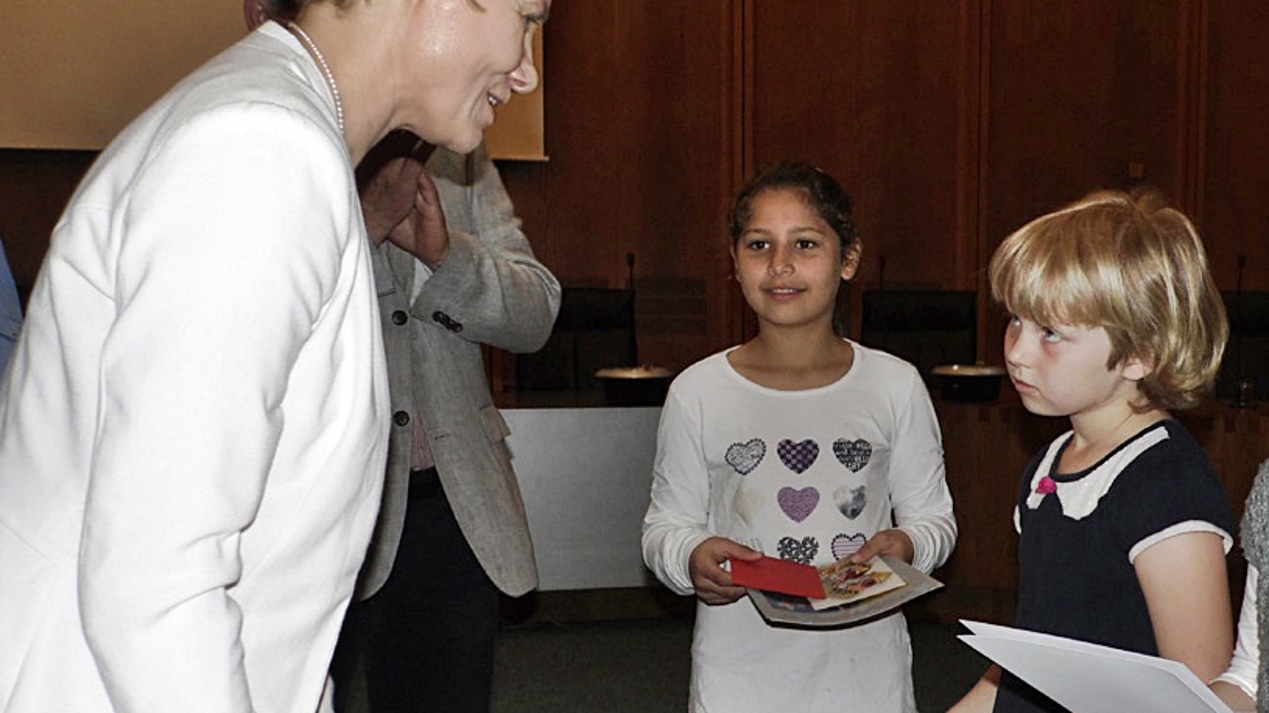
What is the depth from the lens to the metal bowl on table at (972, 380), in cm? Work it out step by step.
Edges: (931, 380), (1004, 380)
Physical size across the view ≈ 26.5 cm
Size in pixels = 1004 - 931 = 73 px
Focal length ≈ 1600 px
Depth = focal length × physical size / size in pixels = 1600 × 26.5 / 73 = 580.8 cm
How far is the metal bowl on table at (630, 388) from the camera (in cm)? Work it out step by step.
Edges: (594, 379), (673, 379)
Physical size across the view ≈ 27.8 cm
Size in pixels = 673 - 594 = 79 px
Depth = focal length × physical size / size in pixels = 1600 × 27.8 / 79 = 563.0 cm
